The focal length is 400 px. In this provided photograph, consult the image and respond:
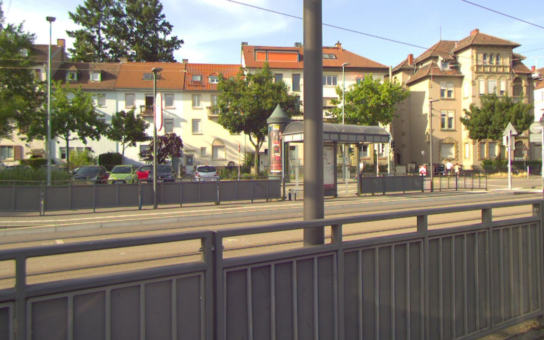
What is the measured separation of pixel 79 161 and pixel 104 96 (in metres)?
8.33

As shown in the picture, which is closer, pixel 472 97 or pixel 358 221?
pixel 358 221

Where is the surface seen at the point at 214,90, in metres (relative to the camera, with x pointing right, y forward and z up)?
(-7.04, 48.63, 9.34)

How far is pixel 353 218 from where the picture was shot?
35.8ft

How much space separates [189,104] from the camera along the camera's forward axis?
48.2 meters

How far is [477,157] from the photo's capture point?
52046mm

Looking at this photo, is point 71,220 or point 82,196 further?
point 82,196

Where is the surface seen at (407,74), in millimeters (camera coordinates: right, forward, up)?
(19072, 57588, 12970)

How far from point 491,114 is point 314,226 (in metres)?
40.6

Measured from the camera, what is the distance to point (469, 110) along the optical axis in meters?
45.4

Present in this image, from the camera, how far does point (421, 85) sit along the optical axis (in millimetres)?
54004

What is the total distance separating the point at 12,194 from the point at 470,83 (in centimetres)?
5304

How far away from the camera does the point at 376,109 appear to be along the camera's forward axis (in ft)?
134

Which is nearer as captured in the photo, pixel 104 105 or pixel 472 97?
pixel 104 105

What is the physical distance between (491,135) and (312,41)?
4875cm

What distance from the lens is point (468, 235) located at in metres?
6.66

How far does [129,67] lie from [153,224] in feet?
146

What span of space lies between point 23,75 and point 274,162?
25.6 metres

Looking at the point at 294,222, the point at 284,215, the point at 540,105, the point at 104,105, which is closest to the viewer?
the point at 294,222

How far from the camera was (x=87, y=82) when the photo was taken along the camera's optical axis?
46176 millimetres

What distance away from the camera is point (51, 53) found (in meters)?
47.2

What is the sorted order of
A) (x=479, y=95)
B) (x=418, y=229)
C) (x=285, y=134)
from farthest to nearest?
(x=479, y=95), (x=285, y=134), (x=418, y=229)

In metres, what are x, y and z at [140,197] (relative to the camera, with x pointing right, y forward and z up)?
(-4.36, 13.20, -0.87)
